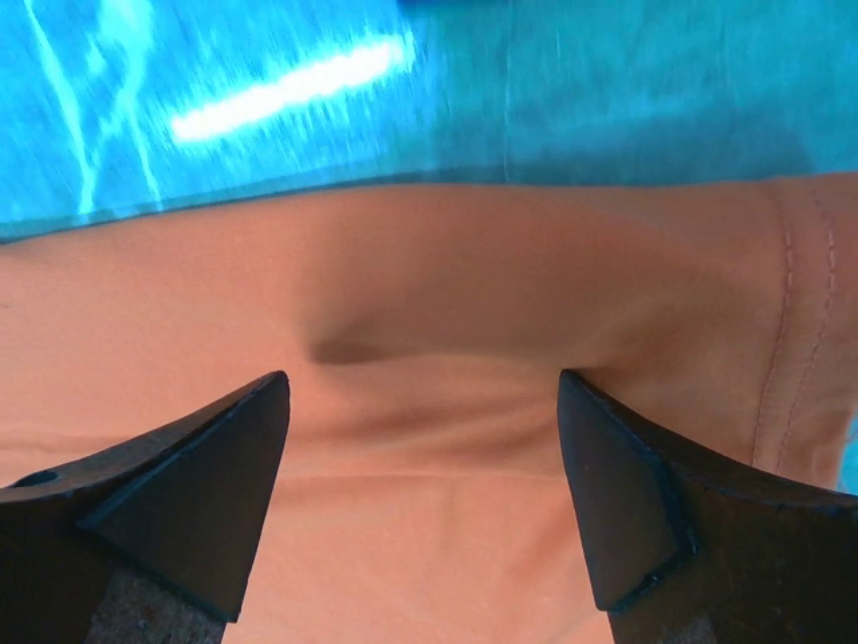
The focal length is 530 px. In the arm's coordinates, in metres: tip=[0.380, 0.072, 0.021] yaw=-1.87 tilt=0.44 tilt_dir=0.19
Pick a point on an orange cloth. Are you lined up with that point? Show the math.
Orange cloth: pixel (424, 311)
Spot straight below the gripper: (426, 372)
Error right in the image ≈ -0.001 m
Error up in the image ≈ 0.020 m
Image right, in the arm's axes = (cos(yaw), sin(yaw)) = (cos(-1.87), sin(-1.87)) = (-0.295, -0.956)
Image up, in the arm's axes = (-sin(yaw), cos(yaw)) = (0.956, -0.295)
Move = error right × image right + error up × image up = -0.001 × (-0.295, -0.956) + 0.020 × (0.956, -0.295) = (0.019, -0.005) m
New position = tip + move = (0.380, 0.072) + (0.019, -0.005) = (0.399, 0.067) m
Distance to move = √(0.019² + (-0.005)²) = 0.01965 m
Lined up (within 0.02 m)? 0.01965 < 0.02, so yes
